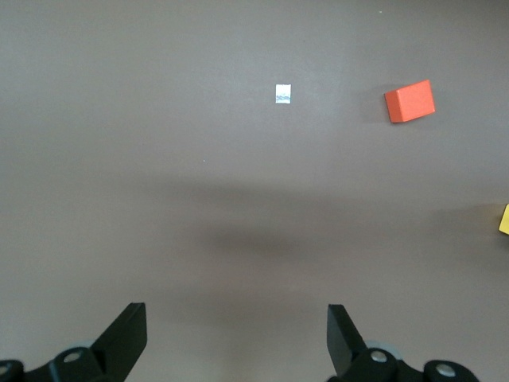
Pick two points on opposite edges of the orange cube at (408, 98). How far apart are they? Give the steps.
Actual size ≈ 5.1 cm
Opposite edges: (405, 86), (415, 118)
Apparent size = √((415 − 405)² + (118 − 86)²) = 34 px
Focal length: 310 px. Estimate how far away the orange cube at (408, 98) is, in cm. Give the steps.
Distance = focal length × actual size ÷ apparent size = 310 × 5.1 ÷ 34 = 46.5 cm
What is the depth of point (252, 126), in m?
0.512
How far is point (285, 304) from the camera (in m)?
0.580
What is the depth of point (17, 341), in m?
0.621
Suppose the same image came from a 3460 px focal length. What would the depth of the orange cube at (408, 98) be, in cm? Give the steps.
Distance = focal length × actual size ÷ apparent size = 3460 × 5.1 ÷ 34 = 519.0 cm
